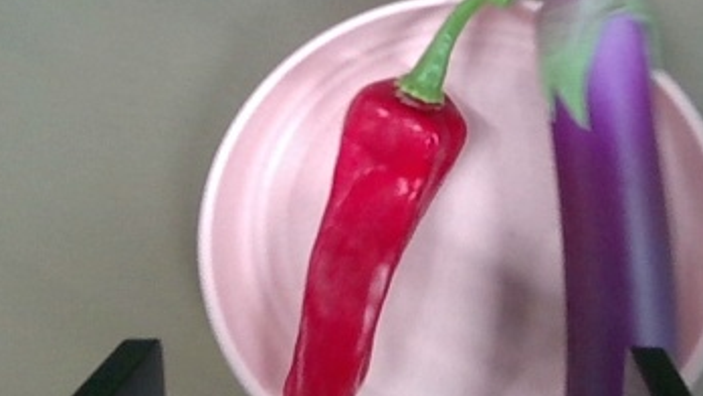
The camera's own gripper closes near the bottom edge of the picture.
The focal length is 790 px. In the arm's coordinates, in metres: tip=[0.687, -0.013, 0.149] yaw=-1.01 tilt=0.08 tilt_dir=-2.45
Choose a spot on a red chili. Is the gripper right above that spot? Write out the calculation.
Red chili: pixel (368, 245)
Where the gripper would land: (411, 225)
Offset right in the image ~ -0.015 m
Offset up in the image ~ -0.006 m
Image right, in the arm's axes = (cos(yaw), sin(yaw)) = (cos(-1.01), sin(-1.01)) = (0.532, -0.847)
Image up, in the arm's axes = (-sin(yaw), cos(yaw)) = (0.847, 0.532)
Move = offset right * image right + offset up * image up = -0.015 * (0.532, -0.847) + (-0.006) * (0.847, 0.532) = (-0.013, 0.010) m
Target = tip + move = (0.687, -0.013) + (-0.013, 0.010) = (0.674, -0.003) m
Length of the move = sqrt((-0.013)**2 + 0.010**2) = 0.016 m
Lined up (within 0.02 m)? 0.016 < 0.02, so yes
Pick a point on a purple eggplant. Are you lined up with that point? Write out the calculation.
Purple eggplant: pixel (611, 229)
Where the gripper would land: (411, 225)
Offset right in the image ~ 0.065 m
Offset up in the image ~ 0.003 m
Image right, in the arm's axes = (cos(yaw), sin(yaw)) = (cos(-1.01), sin(-1.01)) = (0.532, -0.847)
Image up, in the arm's axes = (-sin(yaw), cos(yaw)) = (0.847, 0.532)
Move = offset right * image right + offset up * image up = 0.065 * (0.532, -0.847) + 0.003 * (0.847, 0.532) = (0.037, -0.053) m
Target = tip + move = (0.687, -0.013) + (0.037, -0.053) = (0.724, -0.066) m
Length of the move = sqrt(0.037**2 + (-0.053)**2) = 0.065 m
Lined up (within 0.02 m)? 0.065 >= 0.02, so no
